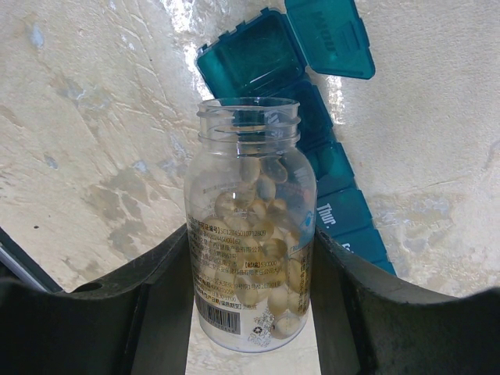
From the uncapped pill bottle at (248, 234), how far is the pill organiser at (344, 211) (cm)? Digits only.
7.4
Does the uncapped pill bottle at (248, 234) measure wider than 11 cm across?
No.
Is the uncapped pill bottle at (248, 234) nearer the camera than the pill organiser at (344, 211), or is it the reverse?
uncapped pill bottle
